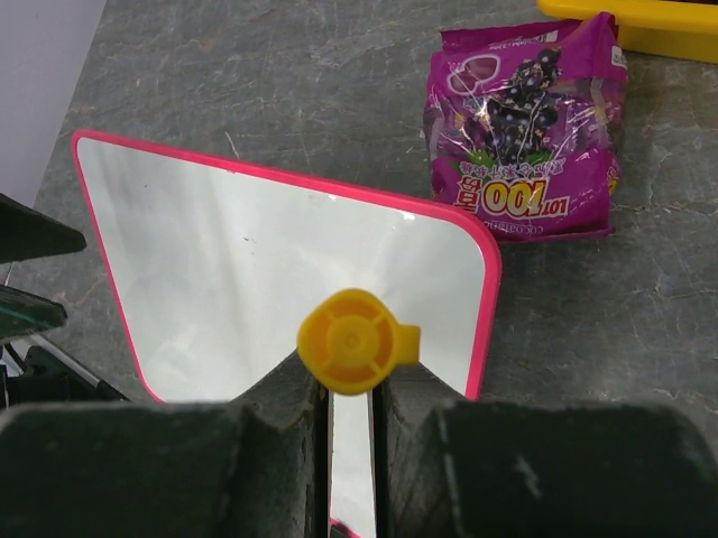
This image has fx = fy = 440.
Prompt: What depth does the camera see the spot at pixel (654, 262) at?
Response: 30.4 cm

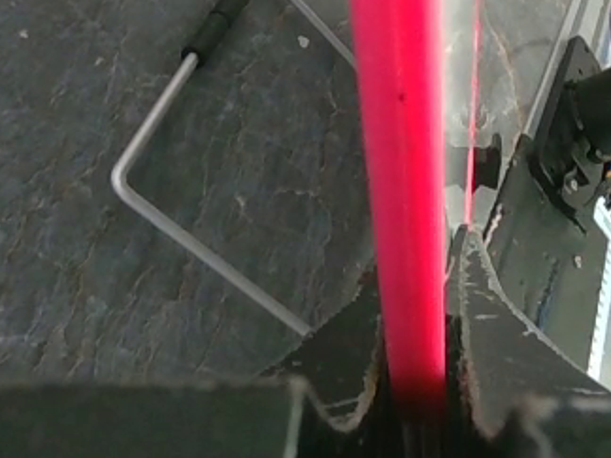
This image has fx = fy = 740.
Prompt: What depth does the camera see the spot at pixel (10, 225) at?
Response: 23.7 cm

